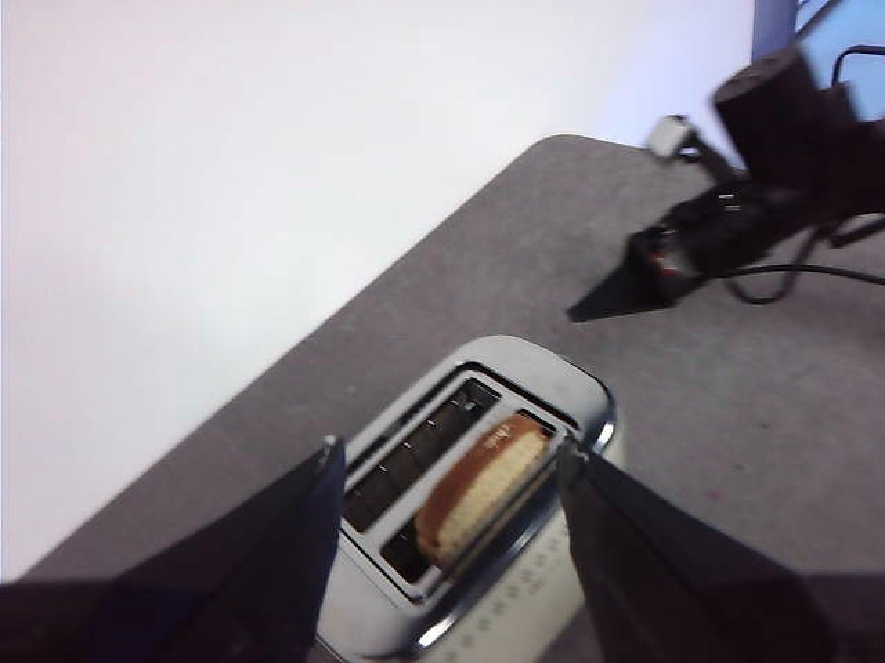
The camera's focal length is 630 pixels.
- How deep is the bread relative to the fingertips, in the gripper's pointing direction? A rough figure will do.
- About 10in
- i need the depth for the toaster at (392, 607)
A rough figure will do.
- About 15in
